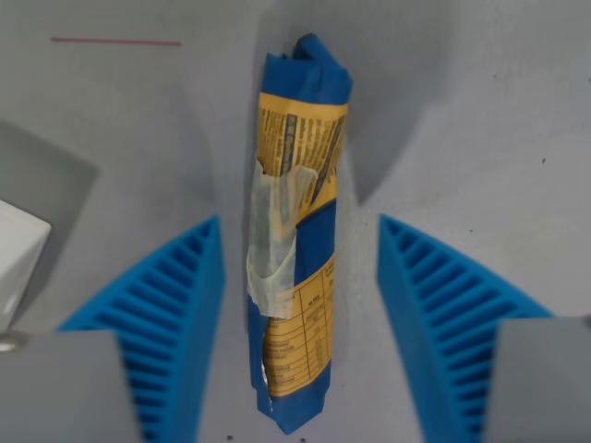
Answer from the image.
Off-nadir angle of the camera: 25°
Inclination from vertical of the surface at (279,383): 81°
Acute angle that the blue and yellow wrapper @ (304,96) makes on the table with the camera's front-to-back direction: 1°
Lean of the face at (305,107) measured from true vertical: 77°
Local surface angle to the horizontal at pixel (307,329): 45°
